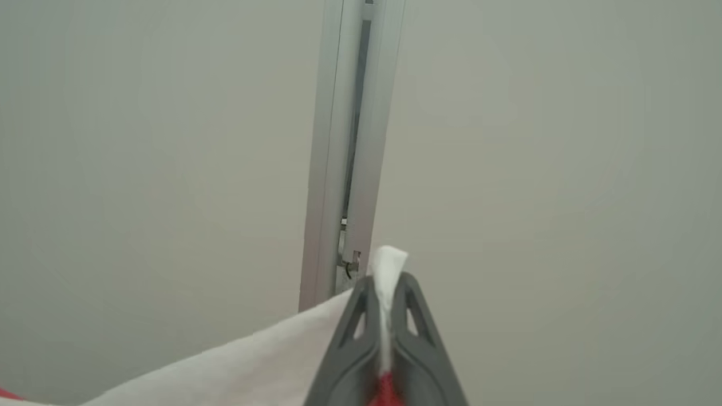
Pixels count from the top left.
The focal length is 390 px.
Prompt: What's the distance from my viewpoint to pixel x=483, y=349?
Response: 39.7 cm

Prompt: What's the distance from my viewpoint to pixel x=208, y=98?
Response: 43.1 cm

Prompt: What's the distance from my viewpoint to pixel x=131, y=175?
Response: 46.3 cm

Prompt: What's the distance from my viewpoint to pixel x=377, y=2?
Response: 36.8 cm

